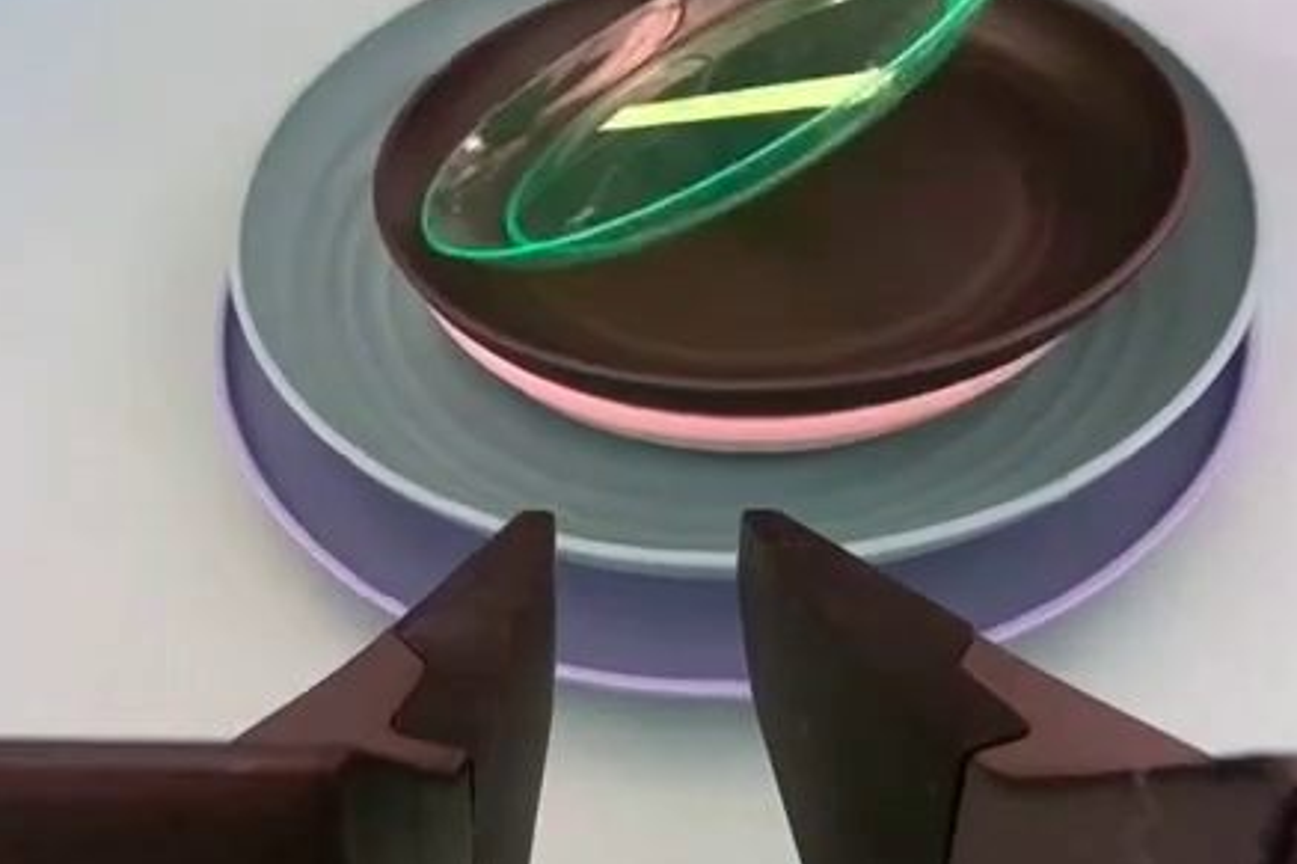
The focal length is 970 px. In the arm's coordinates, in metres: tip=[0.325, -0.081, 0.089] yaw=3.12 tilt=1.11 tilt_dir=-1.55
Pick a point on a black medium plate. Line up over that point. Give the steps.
Black medium plate: pixel (945, 241)
Going straight down, the gripper lands at: (659, 833)
Offset right in the image ≈ 0.079 m
Offset up in the image ≈ 0.125 m
Image right, in the arm's axes = (cos(yaw), sin(yaw)) = (cos(3.12), sin(3.12)) = (-1.000, 0.022)
Image up, in the arm's axes = (-sin(yaw), cos(yaw)) = (-0.022, -1.000)
Move = offset right × image right + offset up × image up = 0.079 × (-1.000, 0.022) + 0.125 × (-0.022, -1.000) = (-0.082, -0.123) m
New position = tip + move = (0.325, -0.081) + (-0.082, -0.123) = (0.243, -0.204) m
Length of the move = √((-0.082)² + (-0.123)²) = 0.148 m
Lined up already (within 0.02 m)? 0.148 ≥ 0.02, so no
